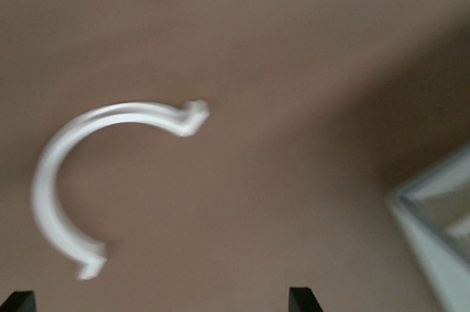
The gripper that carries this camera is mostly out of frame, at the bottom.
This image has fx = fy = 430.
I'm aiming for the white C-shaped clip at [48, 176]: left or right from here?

left

